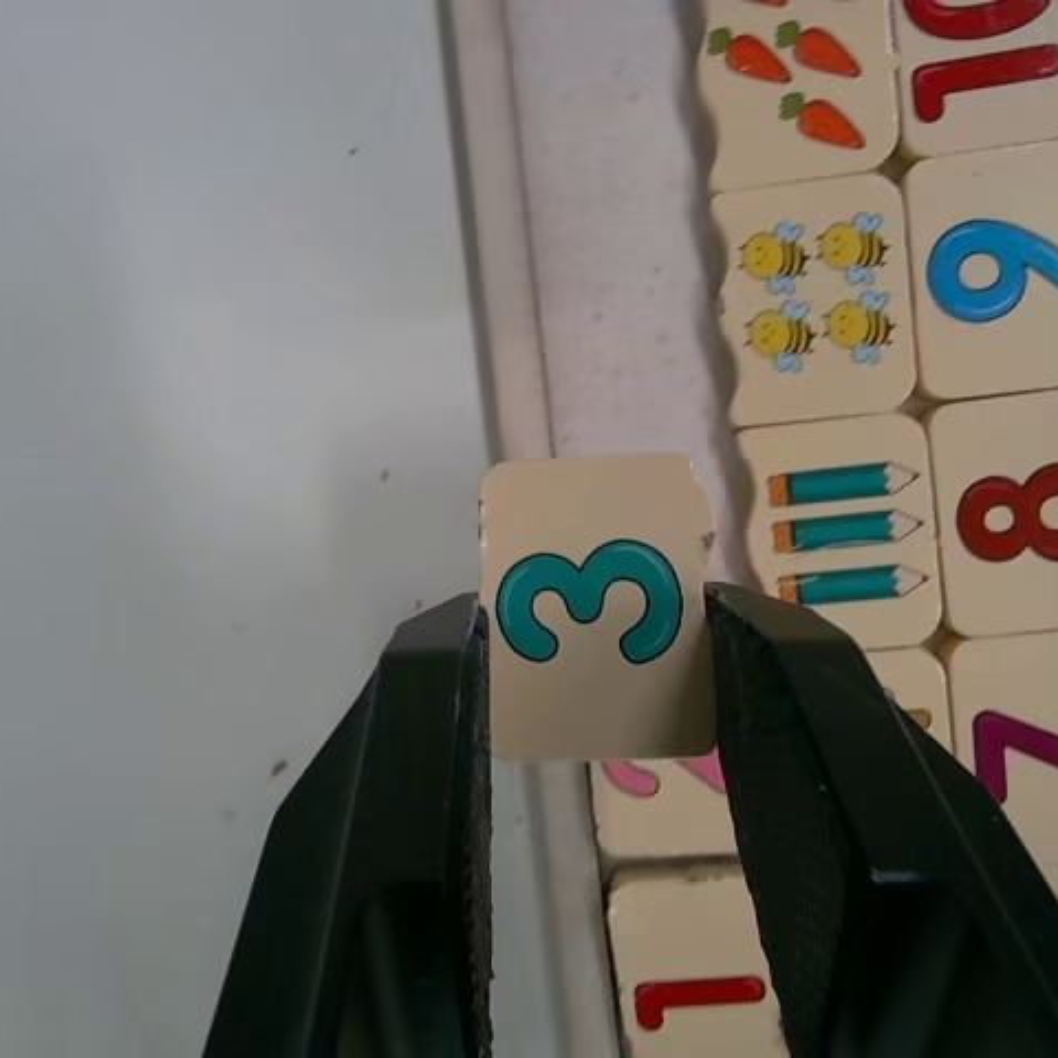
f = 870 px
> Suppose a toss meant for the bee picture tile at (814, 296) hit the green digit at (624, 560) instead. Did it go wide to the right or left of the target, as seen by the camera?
left
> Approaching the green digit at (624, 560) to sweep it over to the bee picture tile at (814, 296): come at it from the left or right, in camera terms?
left
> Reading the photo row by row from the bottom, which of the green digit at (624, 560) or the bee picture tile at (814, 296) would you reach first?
the green digit
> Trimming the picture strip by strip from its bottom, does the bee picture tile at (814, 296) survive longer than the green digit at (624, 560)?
yes
